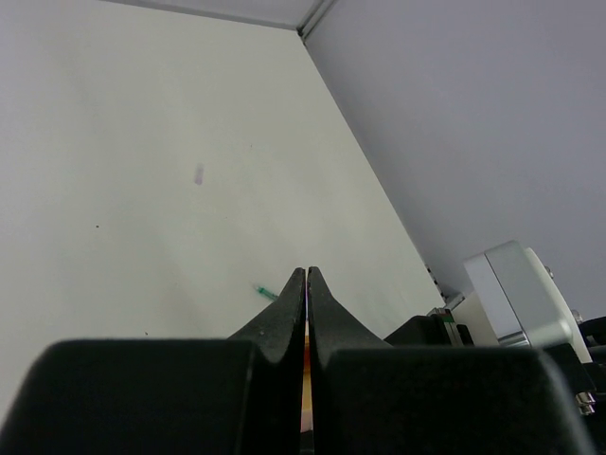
1. i need the depth for the surface at <111, 408>
3.2 centimetres
2. depth from camera for the surface at <92, 121>
47.8 centimetres
3. How much distance separates the camera from the surface at <347, 167>?
76.0 centimetres
4. Which is nearer to us in this shot, the surface at <578, 287> or the surface at <248, 310>?
the surface at <248, 310>
